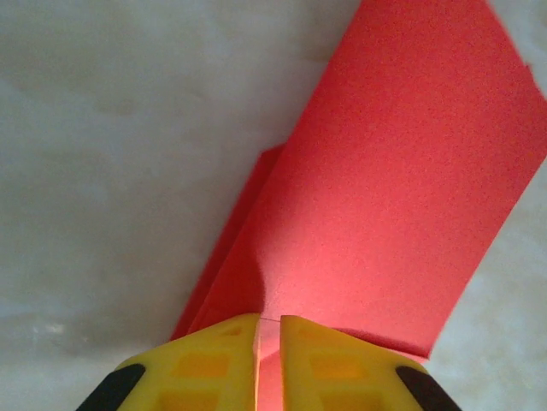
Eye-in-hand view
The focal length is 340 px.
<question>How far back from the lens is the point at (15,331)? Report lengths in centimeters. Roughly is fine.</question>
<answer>9 centimeters.</answer>
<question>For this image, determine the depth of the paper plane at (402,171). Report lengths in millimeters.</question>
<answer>107 millimeters.</answer>
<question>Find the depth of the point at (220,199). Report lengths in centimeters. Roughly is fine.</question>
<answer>9 centimeters.</answer>
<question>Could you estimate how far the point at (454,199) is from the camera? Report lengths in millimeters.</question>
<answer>117 millimeters.</answer>
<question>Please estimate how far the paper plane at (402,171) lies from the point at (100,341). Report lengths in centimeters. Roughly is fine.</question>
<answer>10 centimeters.</answer>
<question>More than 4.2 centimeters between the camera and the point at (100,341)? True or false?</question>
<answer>True.</answer>
